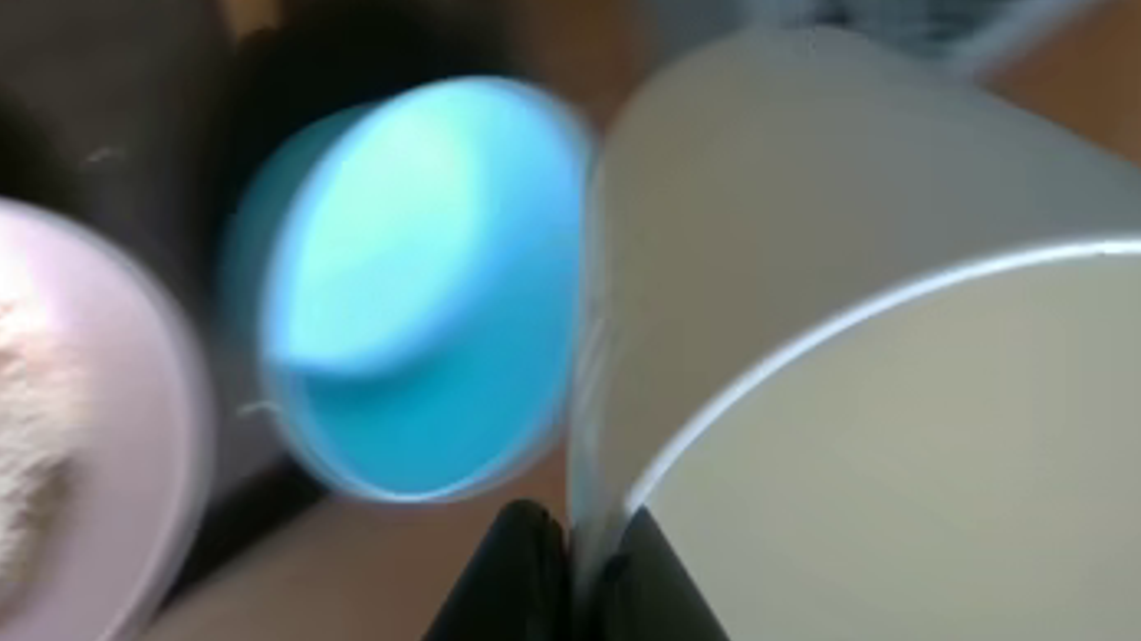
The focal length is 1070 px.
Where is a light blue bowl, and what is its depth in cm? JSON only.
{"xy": [402, 251], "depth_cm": 34.1}
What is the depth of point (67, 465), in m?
0.257
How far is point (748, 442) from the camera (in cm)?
14.2
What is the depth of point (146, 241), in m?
0.282
